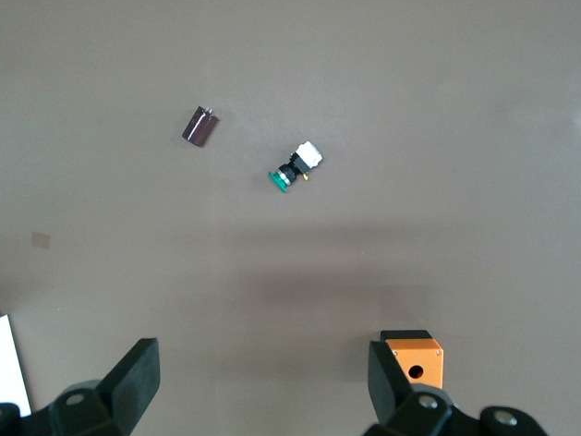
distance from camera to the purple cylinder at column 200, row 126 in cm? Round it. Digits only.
51
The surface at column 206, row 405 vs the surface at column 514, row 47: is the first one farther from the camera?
Yes
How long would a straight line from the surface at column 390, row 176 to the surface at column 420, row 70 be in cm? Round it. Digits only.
16
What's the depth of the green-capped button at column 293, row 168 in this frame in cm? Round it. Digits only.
52
